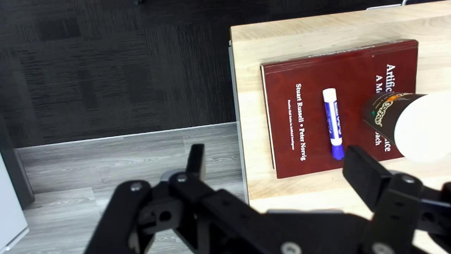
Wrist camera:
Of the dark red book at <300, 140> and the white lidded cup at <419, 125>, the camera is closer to the white lidded cup.
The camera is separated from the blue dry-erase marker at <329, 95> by 404mm.
